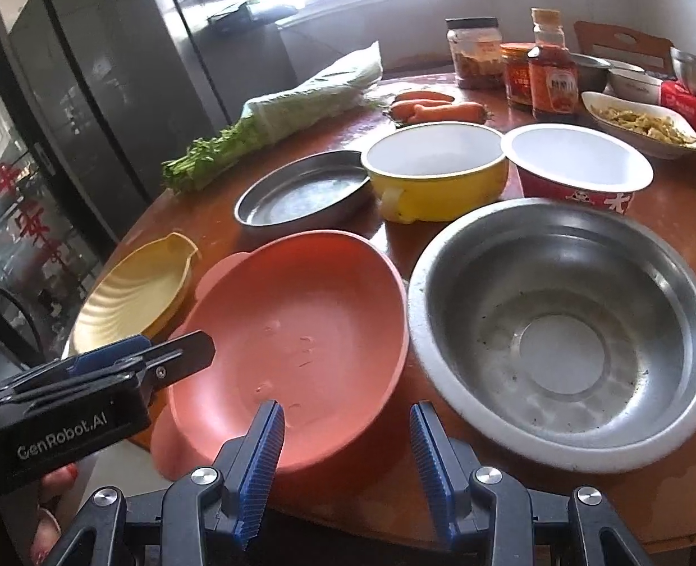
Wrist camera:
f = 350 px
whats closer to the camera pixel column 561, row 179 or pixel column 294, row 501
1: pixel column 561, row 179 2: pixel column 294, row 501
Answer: 2
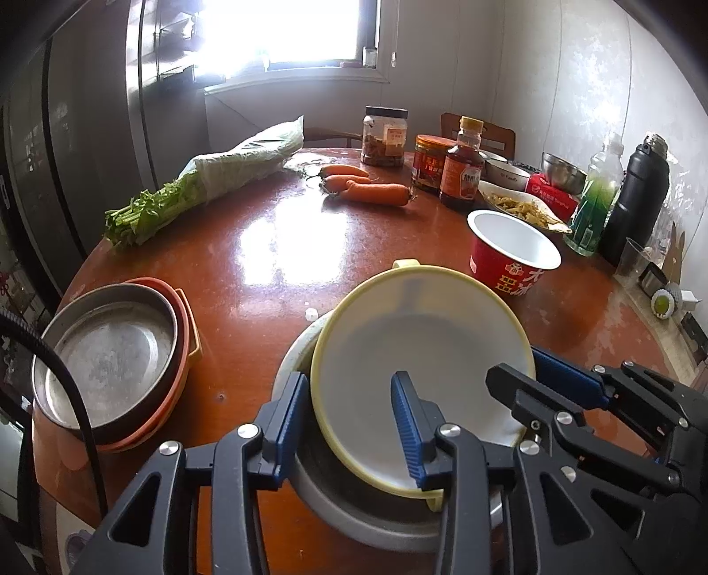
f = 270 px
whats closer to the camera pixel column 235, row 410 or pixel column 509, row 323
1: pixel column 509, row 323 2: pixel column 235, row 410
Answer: 1
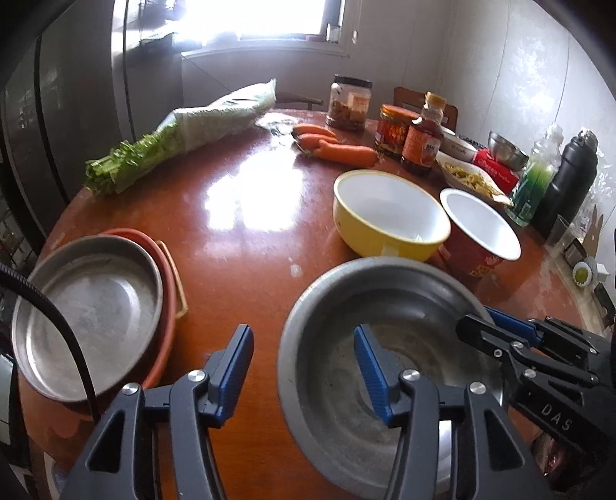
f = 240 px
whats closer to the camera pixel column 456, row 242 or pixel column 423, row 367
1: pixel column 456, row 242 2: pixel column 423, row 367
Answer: 2
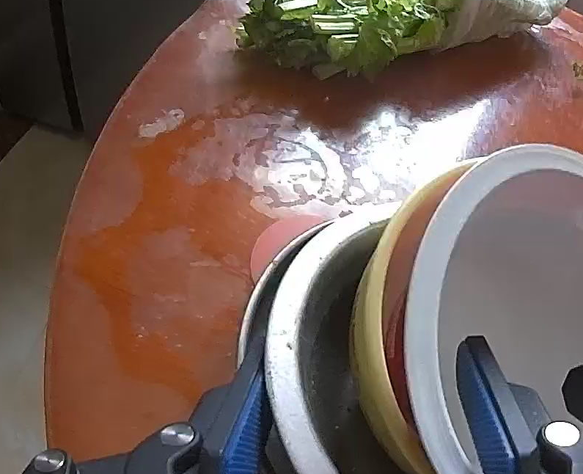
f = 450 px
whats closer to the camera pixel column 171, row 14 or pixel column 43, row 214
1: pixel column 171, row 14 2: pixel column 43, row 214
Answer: 1
